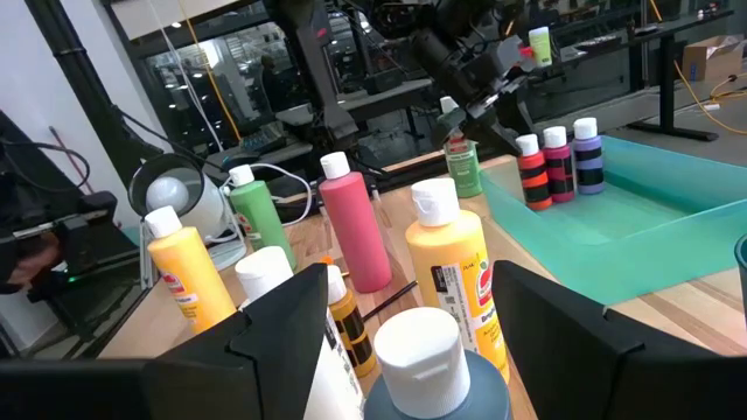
If a scanner swept across the photo starting from its right edge, which would it reach first, the green bottle seen at column 250, row 197 or the white cap seen at column 418, row 348?

the white cap

Moving the center of a region of interest from the white-capped orange bottle seen at column 190, row 275 over to the white cap seen at column 418, row 348, is the horizontal move to the left or right?

right

With two side-by-side cameras at this spot, which would have the smaller pixel offset between views: the white cap seen at column 418, row 348 or the white-capped orange bottle seen at column 190, row 275?

the white-capped orange bottle

Relative to the white cap seen at column 418, row 348, does the white-capped orange bottle seen at column 190, row 275 belong to the foreground or the background of the shot?

the background

Which direction, right or left, would you tug the white-capped orange bottle seen at column 190, row 275 to get it nearer the middle of the image?

right

